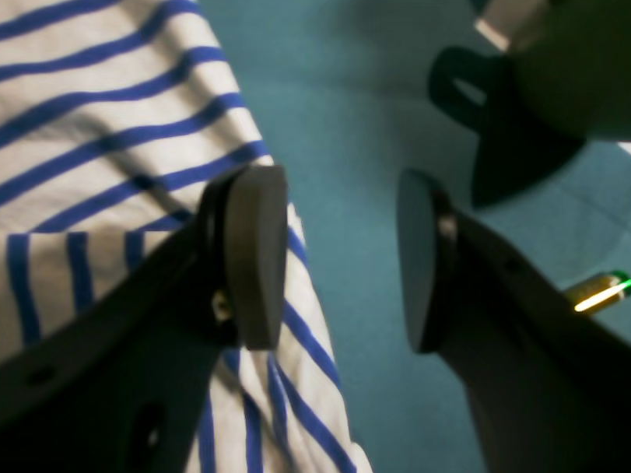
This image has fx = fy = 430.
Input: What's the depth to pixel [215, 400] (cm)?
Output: About 16.8 cm.
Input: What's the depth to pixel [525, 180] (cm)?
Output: About 19.4 cm.
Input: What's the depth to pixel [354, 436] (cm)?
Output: About 18.6 cm.
